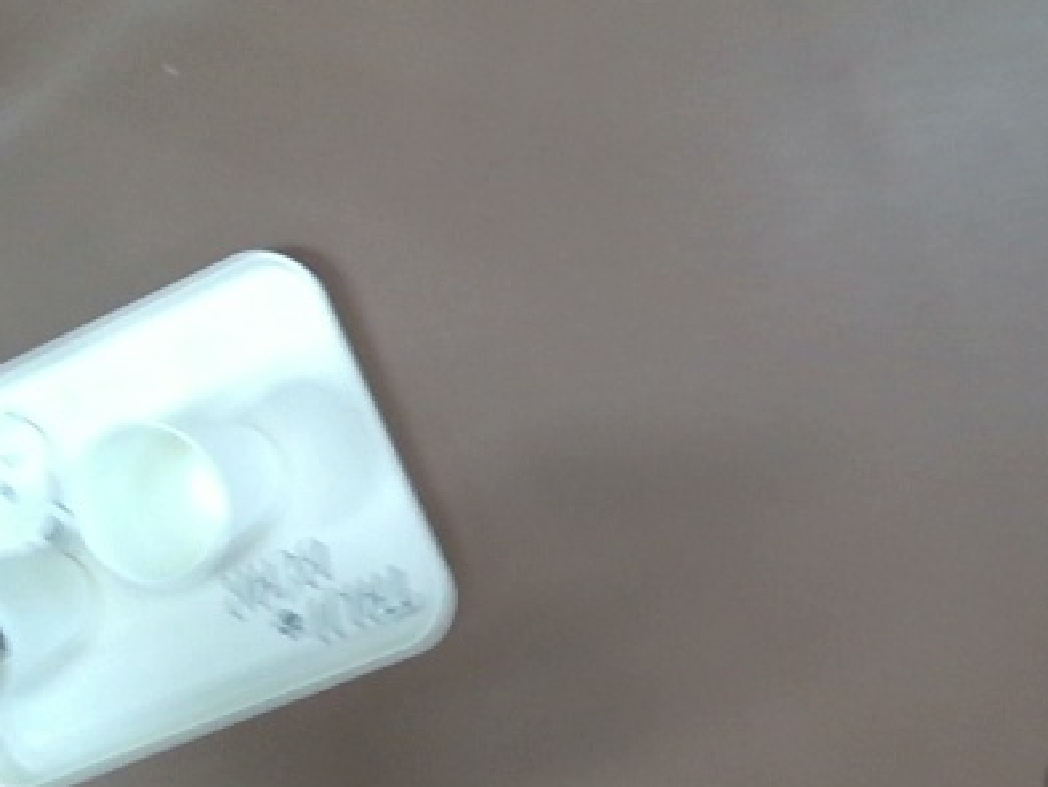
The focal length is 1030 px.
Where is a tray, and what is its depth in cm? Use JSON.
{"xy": [293, 615], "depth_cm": 55.2}
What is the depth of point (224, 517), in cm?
50.8
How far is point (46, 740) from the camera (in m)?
0.58
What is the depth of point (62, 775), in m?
0.59
